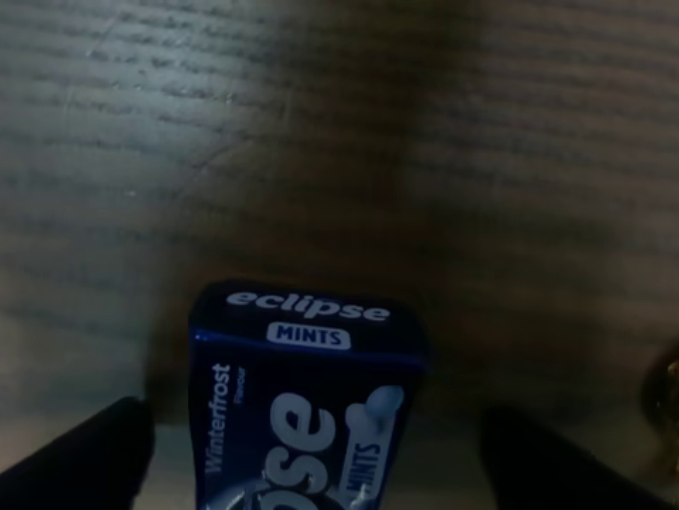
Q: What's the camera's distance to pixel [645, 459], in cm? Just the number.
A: 10.6
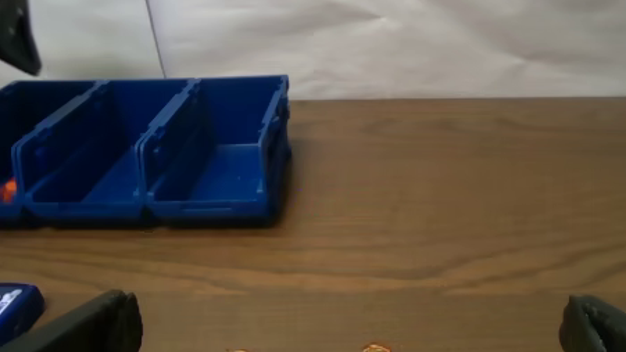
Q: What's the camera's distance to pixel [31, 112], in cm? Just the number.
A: 52.0
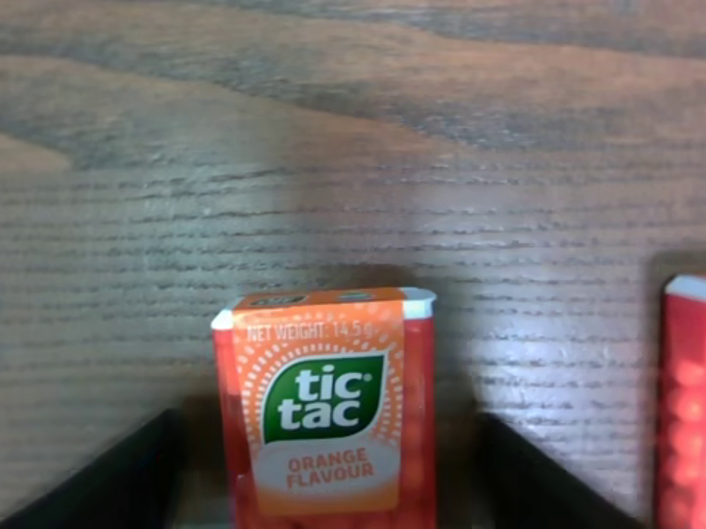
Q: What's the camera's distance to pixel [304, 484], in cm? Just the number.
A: 8.3
